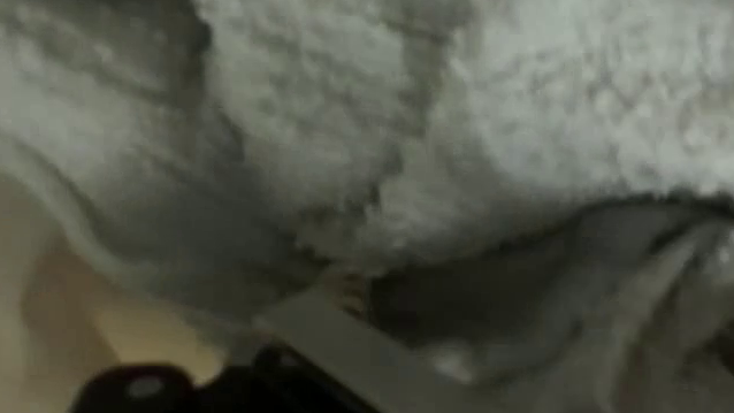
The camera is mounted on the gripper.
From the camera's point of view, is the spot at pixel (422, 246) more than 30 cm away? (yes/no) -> No.
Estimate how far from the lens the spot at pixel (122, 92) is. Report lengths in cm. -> 10.0 cm.
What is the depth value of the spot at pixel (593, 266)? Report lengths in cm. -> 11.3 cm.
